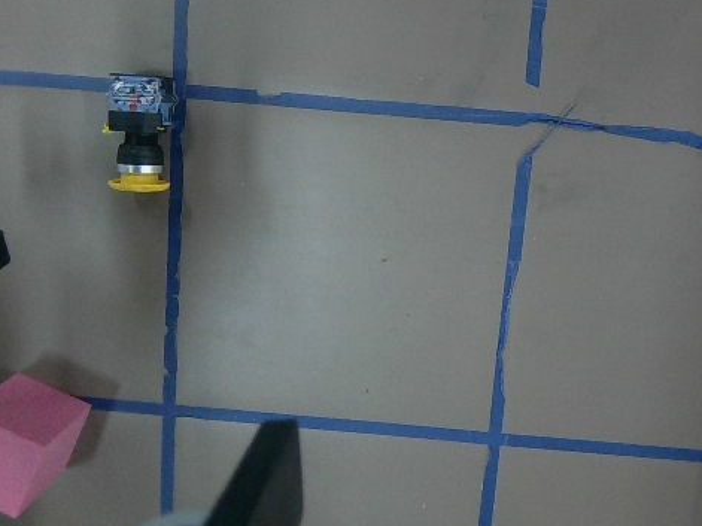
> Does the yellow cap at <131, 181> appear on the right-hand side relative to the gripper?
No.
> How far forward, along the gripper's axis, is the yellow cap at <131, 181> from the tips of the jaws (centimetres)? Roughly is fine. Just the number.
30
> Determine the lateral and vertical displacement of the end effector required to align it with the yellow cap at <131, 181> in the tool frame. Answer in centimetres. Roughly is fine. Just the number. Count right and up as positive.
(-23, 3)
